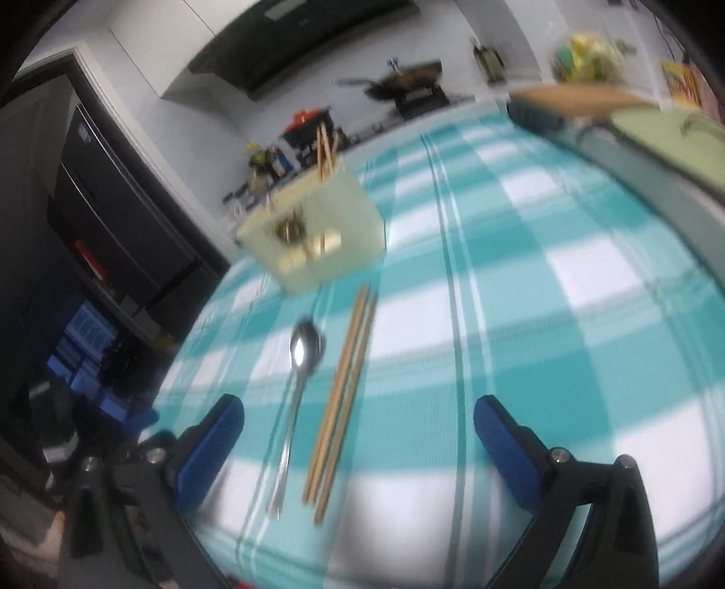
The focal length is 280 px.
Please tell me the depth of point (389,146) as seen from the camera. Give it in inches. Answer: 27.1 in.
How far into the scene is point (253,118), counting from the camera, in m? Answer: 1.110 m.
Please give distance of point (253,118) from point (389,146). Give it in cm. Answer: 93.4 cm.
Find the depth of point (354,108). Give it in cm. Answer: 106.1 cm.
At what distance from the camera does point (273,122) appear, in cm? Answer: 113.0 cm.
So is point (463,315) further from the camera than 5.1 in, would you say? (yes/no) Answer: Yes.
